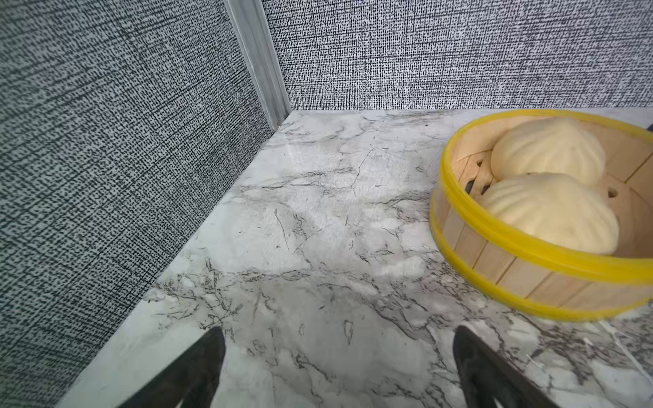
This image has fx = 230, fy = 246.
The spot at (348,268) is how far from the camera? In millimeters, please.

Approximately 205 millimeters.

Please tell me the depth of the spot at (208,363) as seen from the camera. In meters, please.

Roughly 0.087 meters.

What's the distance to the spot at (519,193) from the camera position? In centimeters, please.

Close to 15.9 centimeters.

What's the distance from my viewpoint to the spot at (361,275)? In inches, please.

I'd estimate 7.8 inches.

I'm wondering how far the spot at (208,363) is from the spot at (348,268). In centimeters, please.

Around 13.3 centimeters.

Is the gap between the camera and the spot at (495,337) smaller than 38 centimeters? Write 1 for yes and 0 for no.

1

